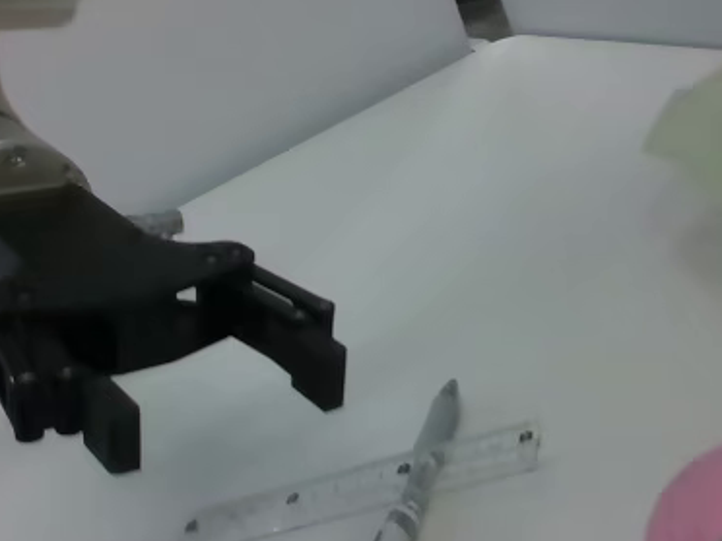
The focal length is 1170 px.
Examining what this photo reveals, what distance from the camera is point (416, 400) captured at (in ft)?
1.667

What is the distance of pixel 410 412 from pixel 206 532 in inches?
3.89

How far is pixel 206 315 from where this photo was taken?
14.85 inches

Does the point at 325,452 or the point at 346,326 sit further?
the point at 346,326

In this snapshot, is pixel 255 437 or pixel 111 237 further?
pixel 255 437

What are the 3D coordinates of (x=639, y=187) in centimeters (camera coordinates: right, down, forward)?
(14.6, -4.4, 61.7)

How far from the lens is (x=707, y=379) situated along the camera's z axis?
0.442 meters

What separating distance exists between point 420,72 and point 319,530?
57.8cm

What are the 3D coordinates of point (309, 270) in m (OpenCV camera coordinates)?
(-0.030, 0.000, 0.685)

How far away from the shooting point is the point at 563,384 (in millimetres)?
475

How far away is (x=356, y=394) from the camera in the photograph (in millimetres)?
532

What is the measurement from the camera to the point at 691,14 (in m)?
0.762

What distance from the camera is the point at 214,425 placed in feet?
1.822

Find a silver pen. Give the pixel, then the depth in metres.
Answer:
(400, 518), 0.421 metres

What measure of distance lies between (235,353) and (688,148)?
25.3cm

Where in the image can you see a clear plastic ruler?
[361, 491]

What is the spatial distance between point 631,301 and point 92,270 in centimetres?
25.2

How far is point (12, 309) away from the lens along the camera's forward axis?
0.336 meters

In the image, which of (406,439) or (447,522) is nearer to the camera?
(447,522)
